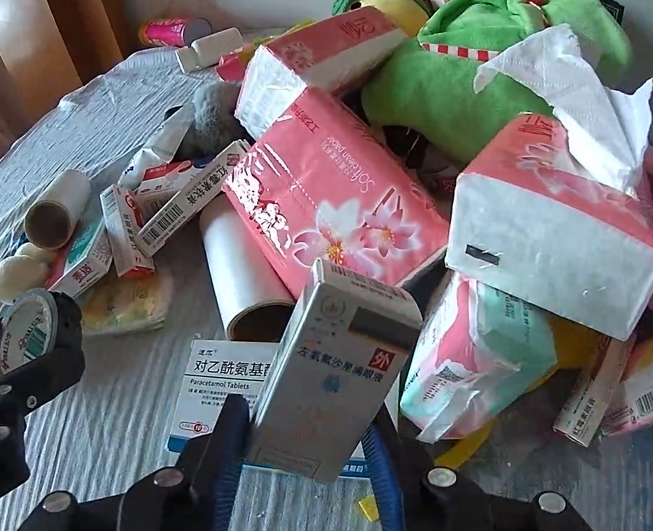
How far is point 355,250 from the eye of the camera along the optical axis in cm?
17.9

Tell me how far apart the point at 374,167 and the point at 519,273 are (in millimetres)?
81

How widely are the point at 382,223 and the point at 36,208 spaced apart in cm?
26.7

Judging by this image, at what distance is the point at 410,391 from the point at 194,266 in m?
0.179

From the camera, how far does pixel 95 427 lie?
0.193m

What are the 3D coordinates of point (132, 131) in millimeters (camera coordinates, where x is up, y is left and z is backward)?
(178, 242, -417)

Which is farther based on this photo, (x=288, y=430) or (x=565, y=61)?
(x=565, y=61)

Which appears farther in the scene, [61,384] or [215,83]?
[215,83]

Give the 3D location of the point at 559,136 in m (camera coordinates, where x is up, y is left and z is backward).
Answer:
(0.066, -0.113, -0.152)

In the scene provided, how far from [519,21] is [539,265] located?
6.93 inches

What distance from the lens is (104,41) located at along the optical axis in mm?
624

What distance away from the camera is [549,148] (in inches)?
5.49

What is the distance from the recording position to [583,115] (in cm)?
12.0

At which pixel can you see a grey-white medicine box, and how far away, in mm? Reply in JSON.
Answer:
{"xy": [338, 360], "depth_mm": 94}

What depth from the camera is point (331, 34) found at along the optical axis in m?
0.215

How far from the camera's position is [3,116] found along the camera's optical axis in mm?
895

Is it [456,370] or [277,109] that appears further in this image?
[277,109]

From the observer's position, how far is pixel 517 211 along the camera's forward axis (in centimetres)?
12.3
